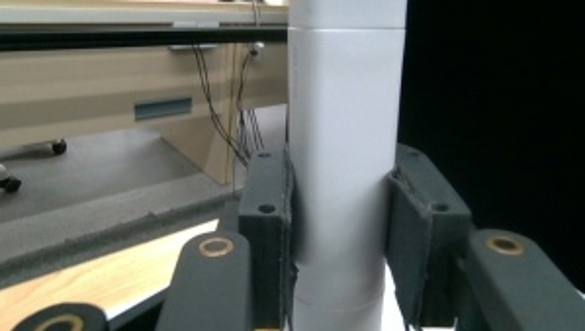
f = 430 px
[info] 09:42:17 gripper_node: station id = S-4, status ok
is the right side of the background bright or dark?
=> very dark, almost black
What is the direct line distance between the spot at pixel (443, 134) and the white tube at (345, 165)? (in centimeters)
=> approximately 116.6 cm
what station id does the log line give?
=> S-4
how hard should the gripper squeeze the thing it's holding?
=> gently but firmly, without crushing it
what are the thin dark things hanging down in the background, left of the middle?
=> cables
